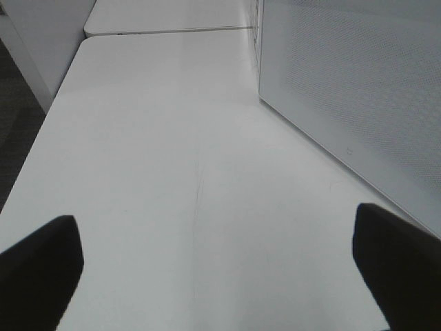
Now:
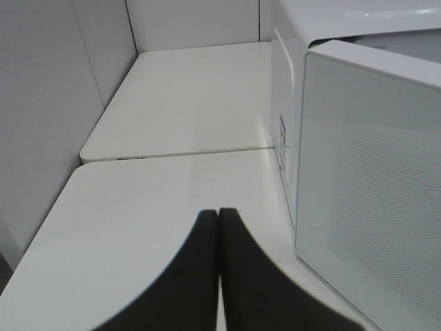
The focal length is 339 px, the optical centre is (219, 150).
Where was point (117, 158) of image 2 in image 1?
[117, 33]
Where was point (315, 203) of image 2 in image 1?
[273, 51]
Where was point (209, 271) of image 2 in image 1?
on the gripper
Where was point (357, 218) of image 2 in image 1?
[297, 56]
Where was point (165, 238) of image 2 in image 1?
[162, 91]
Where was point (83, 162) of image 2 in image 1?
[88, 36]
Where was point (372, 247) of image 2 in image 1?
[305, 76]
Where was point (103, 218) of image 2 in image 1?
[112, 77]
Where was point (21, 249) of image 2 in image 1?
[51, 95]
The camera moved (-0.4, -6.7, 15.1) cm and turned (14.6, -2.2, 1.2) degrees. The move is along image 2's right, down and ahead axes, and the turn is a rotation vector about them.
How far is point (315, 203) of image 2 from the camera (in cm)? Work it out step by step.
Match in image 1: (273, 51)
Lens distortion: small
Corrected for the turn = (273, 51) rotated by (-14.6, 2.2, -1.2) degrees = (283, 139)
Parallax in y = 139 - 203 = -64 px
Pixels from centre = 139 - 150 = -11 px
Depth = (focal length · move down - pixels from centre · move ahead) / parallax = (339 · (-6.7) - (-11) · 15.1) / (-64) = (-2271.3 - (-166.1)) / (-64) = -2105.2 / (-64) = 32.9 cm
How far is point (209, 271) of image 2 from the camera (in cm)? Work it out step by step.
Match in image 1: it moves with the camera, so can't triangulate
Depth by eye ≈ 8.1 cm
